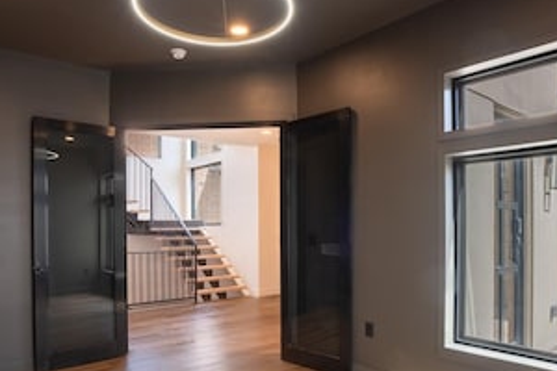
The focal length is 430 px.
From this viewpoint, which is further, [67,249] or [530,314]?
[67,249]

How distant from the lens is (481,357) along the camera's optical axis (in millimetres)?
2709

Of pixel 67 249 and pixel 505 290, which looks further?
pixel 67 249

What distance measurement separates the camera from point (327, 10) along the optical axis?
10.9 ft

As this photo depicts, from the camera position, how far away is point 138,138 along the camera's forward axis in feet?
36.9

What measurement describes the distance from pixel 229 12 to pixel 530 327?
318 cm

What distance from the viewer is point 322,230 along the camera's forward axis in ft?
12.9

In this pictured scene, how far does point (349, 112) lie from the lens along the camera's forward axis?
372 centimetres

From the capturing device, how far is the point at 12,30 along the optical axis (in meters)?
3.57

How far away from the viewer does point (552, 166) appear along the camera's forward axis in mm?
2913

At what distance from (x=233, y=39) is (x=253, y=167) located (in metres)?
5.71

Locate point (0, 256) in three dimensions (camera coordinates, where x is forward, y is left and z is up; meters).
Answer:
(3.69, 2.43, -0.66)

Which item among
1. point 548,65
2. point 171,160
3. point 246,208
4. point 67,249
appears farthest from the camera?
point 171,160

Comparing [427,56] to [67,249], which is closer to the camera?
[427,56]

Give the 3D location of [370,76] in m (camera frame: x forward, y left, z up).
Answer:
(3.64, -0.75, 0.85)

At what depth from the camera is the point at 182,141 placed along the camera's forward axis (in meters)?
12.4

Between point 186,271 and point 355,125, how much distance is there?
5412 mm

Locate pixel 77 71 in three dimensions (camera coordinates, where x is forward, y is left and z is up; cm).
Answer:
(430, 195, 105)

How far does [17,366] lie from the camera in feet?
11.9

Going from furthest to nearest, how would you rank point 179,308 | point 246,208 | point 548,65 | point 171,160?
1. point 171,160
2. point 246,208
3. point 179,308
4. point 548,65

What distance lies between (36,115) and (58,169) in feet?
1.66

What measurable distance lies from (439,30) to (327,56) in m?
1.10

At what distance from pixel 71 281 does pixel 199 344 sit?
1538mm
